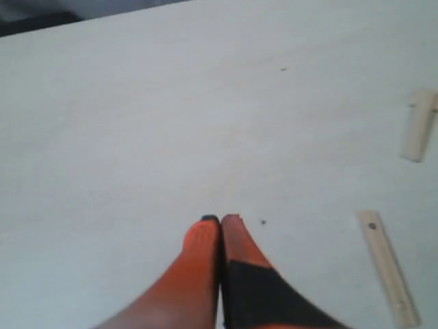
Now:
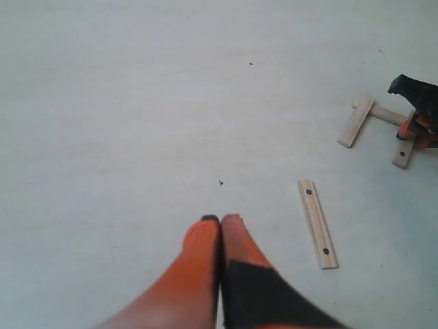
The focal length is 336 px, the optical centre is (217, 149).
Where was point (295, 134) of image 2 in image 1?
[348, 153]
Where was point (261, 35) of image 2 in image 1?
[293, 34]
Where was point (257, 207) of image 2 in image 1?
[311, 253]
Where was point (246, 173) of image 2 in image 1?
[293, 211]
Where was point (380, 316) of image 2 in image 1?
out of view
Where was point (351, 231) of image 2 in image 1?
[431, 272]
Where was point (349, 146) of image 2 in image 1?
[417, 159]
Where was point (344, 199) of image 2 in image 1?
[418, 230]
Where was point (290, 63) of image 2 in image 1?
[332, 62]
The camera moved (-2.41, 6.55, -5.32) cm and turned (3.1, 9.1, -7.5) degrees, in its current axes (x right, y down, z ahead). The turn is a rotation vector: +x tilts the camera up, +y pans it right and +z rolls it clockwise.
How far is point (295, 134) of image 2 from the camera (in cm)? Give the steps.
Same point in image 1: (348, 153)
Lens distortion: small
With the camera's turn undone = (348, 153) rotated by (-3.1, -9.1, 7.5) degrees = (287, 184)
Shift in y = 184 − 134 = 50 px
Pixels from centre = 184 − 149 = 35 px
Depth = (focal length × move down − pixels from centre × move ahead) ÷ shift = (336 × 6.55 − 35 × (-5.32)) ÷ 50 = (2200.8 − (-186.2)) ÷ 50 = 2387 ÷ 50 = 47.7 cm
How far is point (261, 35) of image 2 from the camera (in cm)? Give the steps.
Same point in image 1: (293, 34)
Lens distortion: small
With the camera's turn undone = (293, 34) rotated by (-3.1, -9.1, 7.5) degrees = (250, 64)
Shift in y = 64 − 35 = 29 px
Pixels from centre = 64 − 149 = -85 px
Depth = (focal length × move down − pixels from centre × move ahead) ÷ shift = (336 × 6.55 − (-85) × (-5.32)) ÷ 29 = (2200.8 − 452.2) ÷ 29 = 1748.6 ÷ 29 = 60.3 cm
